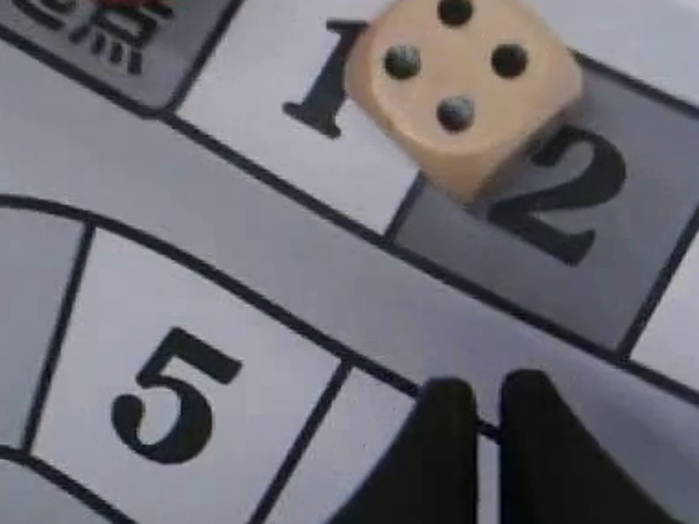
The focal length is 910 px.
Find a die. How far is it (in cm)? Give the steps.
Position in the image: (471, 83)
Edges: (392, 1), (528, 144)
Size in pixels = √((528 - 392)² + (144 - 1)²) = 197 px
True size ≈ 3.1 cm
Depth = focal length × true size / size in pixels = 910 × 3.1 / 197 = 14.3 cm
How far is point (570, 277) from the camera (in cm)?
15.9
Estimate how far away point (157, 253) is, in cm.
16.6
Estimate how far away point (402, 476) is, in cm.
8.9
